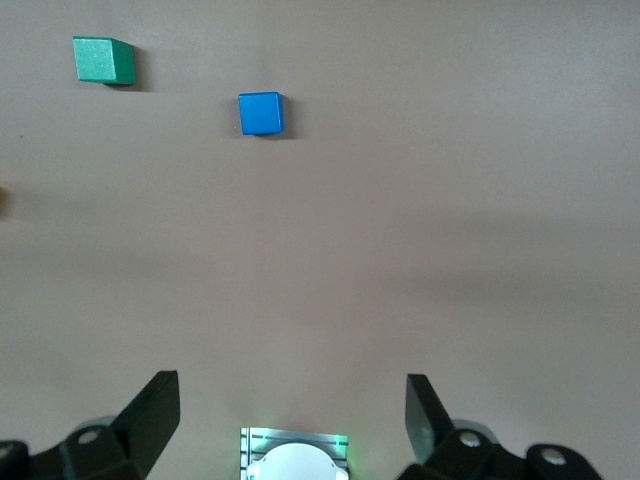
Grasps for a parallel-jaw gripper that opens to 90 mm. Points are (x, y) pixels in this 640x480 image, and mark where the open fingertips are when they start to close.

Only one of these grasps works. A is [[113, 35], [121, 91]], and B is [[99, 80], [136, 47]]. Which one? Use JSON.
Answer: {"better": "A", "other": "finger_hits_object"}

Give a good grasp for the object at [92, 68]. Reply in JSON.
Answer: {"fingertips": [[95, 30], [123, 94]]}

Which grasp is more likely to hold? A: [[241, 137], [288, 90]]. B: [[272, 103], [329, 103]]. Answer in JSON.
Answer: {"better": "A", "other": "finger_hits_object"}

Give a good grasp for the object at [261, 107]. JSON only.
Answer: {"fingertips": [[237, 115], [291, 113]]}

